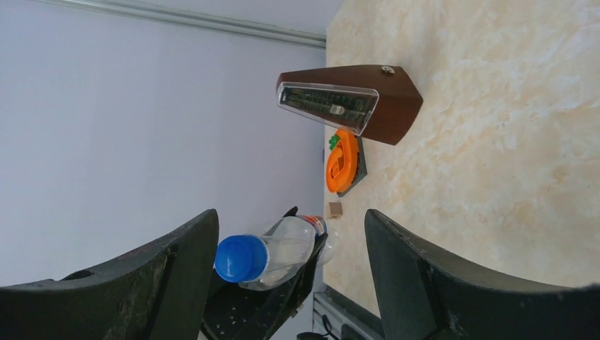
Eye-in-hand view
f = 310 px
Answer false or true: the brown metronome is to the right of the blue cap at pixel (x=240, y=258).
True
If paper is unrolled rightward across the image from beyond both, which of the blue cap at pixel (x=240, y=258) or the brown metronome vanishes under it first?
The blue cap
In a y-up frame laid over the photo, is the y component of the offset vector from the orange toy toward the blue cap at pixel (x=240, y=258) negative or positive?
Negative
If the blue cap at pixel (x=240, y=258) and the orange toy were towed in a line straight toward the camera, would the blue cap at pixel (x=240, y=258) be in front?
Yes
